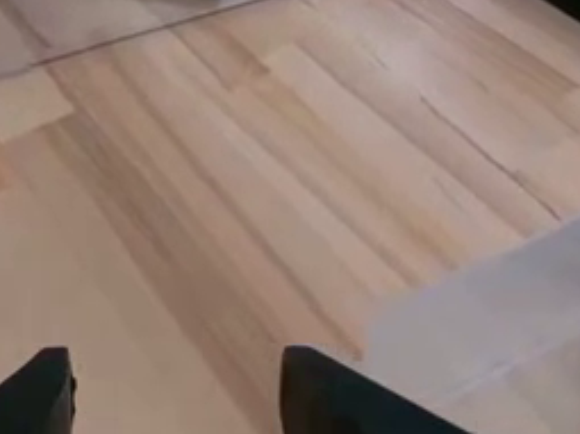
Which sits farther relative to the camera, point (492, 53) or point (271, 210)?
point (492, 53)

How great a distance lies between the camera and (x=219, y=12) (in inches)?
16.40

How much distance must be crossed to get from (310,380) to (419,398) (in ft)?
0.655

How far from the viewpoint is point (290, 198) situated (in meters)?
0.339

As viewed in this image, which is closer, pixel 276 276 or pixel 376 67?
pixel 276 276

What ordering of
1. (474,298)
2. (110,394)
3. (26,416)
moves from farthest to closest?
1. (474,298)
2. (110,394)
3. (26,416)

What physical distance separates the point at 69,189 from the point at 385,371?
157mm

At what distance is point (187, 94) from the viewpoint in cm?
37.4

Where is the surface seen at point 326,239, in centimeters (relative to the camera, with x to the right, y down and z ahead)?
(1.4, 1.0, 32.7)

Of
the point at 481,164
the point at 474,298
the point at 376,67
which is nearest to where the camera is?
the point at 474,298

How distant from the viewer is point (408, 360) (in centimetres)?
29.7

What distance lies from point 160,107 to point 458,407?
0.632ft

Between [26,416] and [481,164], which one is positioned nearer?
[26,416]

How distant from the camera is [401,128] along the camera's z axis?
375 millimetres

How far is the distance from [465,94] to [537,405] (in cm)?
16.5

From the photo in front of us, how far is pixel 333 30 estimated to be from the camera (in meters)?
0.415

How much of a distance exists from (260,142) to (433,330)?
0.119 m

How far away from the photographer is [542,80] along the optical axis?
0.406 meters

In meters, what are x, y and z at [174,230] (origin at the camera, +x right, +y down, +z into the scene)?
(-0.051, 0.006, 0.320)

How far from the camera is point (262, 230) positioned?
1.071ft

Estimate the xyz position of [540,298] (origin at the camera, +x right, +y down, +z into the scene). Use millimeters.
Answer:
(96, 33, 321)

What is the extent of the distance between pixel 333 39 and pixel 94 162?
15.0cm

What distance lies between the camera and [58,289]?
29.3 cm
